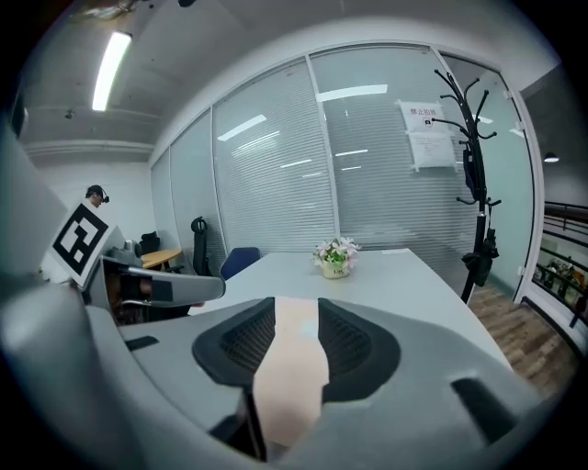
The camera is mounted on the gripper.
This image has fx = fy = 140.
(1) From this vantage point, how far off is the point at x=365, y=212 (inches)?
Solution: That's 32.0 in.
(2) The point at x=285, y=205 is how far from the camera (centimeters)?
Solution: About 99.6 cm from the camera.
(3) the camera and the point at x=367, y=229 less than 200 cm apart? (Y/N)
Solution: Y
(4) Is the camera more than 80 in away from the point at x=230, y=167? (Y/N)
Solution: N
